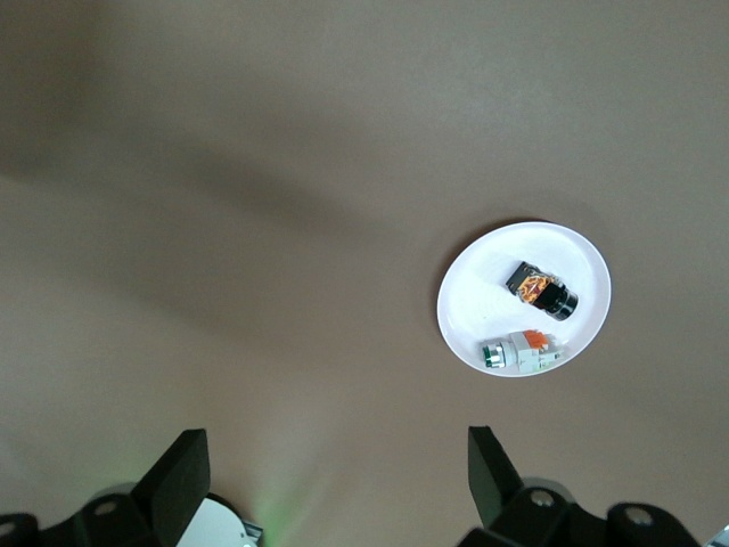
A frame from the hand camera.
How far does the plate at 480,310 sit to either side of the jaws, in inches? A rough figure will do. right: 6 inches
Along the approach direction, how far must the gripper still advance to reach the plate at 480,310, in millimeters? 327 millimeters
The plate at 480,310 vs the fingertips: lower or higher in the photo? higher
